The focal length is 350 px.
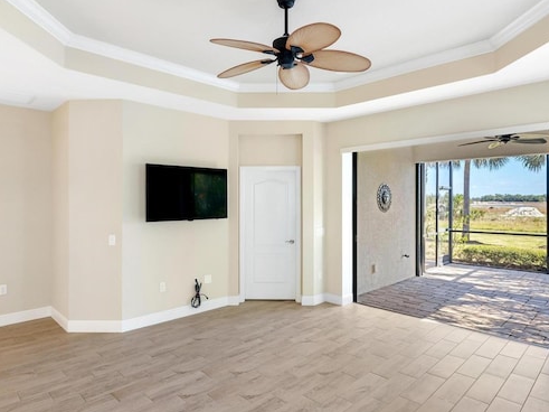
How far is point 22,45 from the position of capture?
2784 millimetres

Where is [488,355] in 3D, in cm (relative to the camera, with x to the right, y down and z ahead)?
(217, 152, 364)

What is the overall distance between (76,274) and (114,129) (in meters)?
1.82

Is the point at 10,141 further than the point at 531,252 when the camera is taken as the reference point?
No

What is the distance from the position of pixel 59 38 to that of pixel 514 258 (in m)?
9.39

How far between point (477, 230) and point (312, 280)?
215 inches

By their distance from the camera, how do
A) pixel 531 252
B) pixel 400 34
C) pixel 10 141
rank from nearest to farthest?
pixel 400 34
pixel 10 141
pixel 531 252

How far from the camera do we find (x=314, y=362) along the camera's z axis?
345cm

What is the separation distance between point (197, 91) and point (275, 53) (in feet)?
6.35

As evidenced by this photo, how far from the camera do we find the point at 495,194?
27.8 feet

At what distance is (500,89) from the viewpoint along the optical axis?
3.90m

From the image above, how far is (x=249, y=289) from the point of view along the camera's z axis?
5519 millimetres

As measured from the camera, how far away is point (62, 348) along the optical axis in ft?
12.2

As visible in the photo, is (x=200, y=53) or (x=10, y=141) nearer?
(x=200, y=53)

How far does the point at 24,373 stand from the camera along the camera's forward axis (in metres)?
3.18

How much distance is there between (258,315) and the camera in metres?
4.84

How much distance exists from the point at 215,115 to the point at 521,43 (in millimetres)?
3565

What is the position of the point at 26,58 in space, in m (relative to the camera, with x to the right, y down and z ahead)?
(-2.16, -1.28, 3.02)

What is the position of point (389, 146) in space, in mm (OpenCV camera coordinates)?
(1572, -818, 4877)

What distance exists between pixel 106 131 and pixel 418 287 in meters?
5.76

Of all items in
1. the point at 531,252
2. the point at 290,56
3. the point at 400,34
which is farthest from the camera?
the point at 531,252

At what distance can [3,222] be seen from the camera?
4.44 m

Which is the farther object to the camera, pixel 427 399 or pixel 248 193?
pixel 248 193
